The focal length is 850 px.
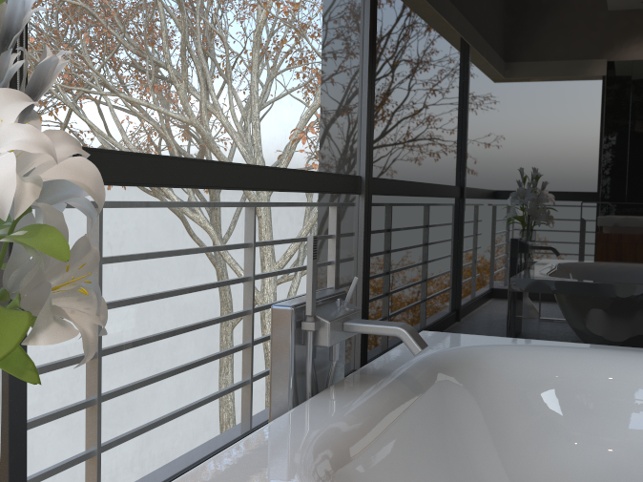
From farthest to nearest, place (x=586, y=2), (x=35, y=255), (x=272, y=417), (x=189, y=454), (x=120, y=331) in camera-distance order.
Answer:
(x=189, y=454), (x=586, y=2), (x=120, y=331), (x=272, y=417), (x=35, y=255)

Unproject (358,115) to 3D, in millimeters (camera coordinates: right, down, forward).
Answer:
(327, -1115, 7583)

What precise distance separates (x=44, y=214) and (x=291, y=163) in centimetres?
366

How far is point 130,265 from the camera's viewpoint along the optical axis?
3220 mm

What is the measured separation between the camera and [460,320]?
13.7 feet

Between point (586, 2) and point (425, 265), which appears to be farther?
point (425, 265)

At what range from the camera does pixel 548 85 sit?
398 cm

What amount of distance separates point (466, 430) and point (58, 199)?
1.67 m

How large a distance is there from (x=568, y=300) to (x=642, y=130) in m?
0.84

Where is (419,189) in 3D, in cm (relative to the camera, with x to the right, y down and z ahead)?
(48, -25, 421)

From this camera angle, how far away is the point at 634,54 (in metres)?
3.85

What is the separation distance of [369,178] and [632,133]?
1.25 metres

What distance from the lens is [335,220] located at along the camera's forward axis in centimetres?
710

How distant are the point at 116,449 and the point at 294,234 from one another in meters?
1.93

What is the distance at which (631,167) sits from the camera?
12.7ft

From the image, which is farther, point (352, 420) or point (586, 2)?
point (586, 2)

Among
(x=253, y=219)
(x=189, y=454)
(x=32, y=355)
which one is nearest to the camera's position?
(x=32, y=355)

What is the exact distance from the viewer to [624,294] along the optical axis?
3.91 m

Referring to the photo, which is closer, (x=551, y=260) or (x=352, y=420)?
(x=352, y=420)

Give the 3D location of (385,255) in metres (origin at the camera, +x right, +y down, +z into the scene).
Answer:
(0.33, 0.07, 4.28)

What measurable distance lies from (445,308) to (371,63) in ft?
4.19

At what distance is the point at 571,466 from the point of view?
8.48ft

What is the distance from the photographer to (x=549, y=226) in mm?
4006
